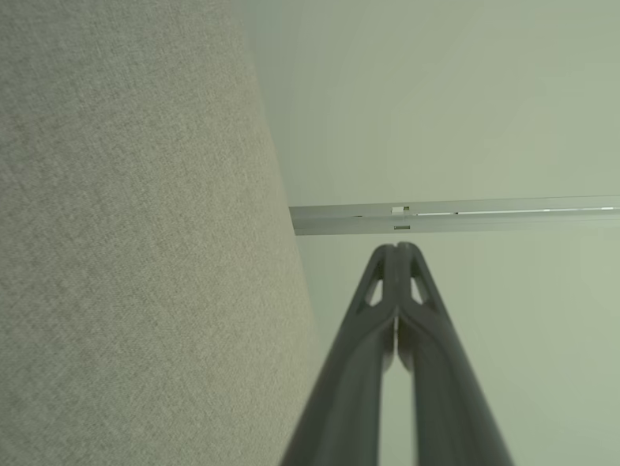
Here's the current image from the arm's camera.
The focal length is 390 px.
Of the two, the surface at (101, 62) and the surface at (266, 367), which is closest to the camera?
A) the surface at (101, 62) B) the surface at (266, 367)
A)

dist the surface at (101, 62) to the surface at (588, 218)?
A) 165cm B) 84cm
B)

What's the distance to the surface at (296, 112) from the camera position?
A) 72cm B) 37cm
A)

